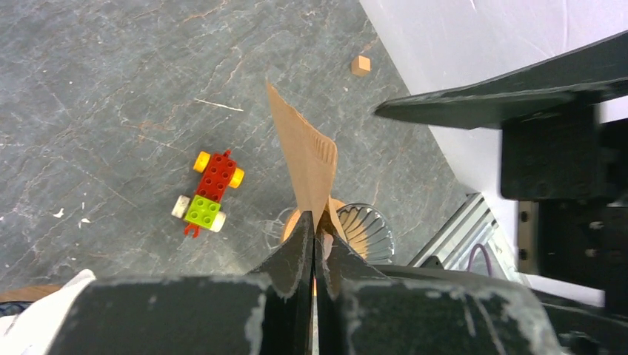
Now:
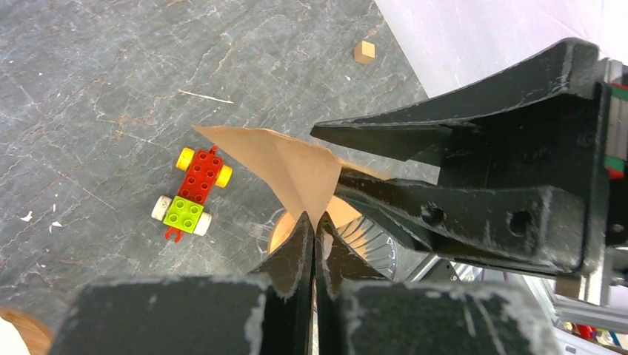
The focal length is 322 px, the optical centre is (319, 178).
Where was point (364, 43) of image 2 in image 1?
[360, 57]
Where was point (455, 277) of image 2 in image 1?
[444, 273]
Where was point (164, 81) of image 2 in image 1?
[181, 90]
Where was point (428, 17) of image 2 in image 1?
[418, 35]
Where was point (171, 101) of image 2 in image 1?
[187, 109]
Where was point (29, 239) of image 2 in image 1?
[61, 234]
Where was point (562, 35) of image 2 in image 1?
[534, 55]
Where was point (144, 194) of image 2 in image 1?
[164, 194]
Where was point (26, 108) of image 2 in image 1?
[58, 113]
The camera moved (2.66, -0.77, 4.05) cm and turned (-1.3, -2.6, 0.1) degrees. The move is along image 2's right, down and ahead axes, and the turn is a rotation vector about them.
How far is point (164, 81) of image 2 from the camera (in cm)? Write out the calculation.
Same point in image 1: (181, 90)
Lens distortion: small
With the camera's turn undone = (181, 90) rotated by (1.3, 2.6, -0.1) degrees = (197, 84)
Parallax in x = 197 - 164 = 33 px
Pixels from centre = 197 - 319 = -122 px
Depth = (focal length * move right - pixels from centre * move ahead) / parallax = (322 * 2.66 - (-122) * 4.05) / 33 = (856.52 - (-494.1)) / 33 = 1350.62 / 33 = 40.9 cm
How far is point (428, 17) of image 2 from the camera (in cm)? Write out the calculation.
Same point in image 1: (418, 35)
Lens distortion: small
With the camera's turn undone = (418, 35) rotated by (1.3, 2.6, -0.1) degrees = (435, 24)
Parallax in x = 435 - 428 = 7 px, too small to triangulate
Estimated depth: about 57.1 cm
